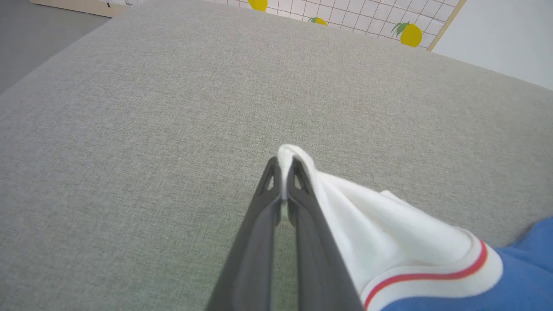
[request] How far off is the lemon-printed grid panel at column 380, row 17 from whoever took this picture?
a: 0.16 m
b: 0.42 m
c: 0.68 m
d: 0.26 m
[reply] c
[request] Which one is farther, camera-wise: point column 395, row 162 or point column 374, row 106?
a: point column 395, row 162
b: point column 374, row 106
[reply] b
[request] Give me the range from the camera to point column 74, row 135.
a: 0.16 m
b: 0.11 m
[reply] a
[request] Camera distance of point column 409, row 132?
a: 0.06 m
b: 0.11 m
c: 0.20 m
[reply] c
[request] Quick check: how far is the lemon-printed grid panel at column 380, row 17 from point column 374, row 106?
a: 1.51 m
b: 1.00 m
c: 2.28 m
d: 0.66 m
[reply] d
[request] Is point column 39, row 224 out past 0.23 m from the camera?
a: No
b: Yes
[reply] a
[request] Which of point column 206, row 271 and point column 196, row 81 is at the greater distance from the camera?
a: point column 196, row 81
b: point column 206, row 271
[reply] a
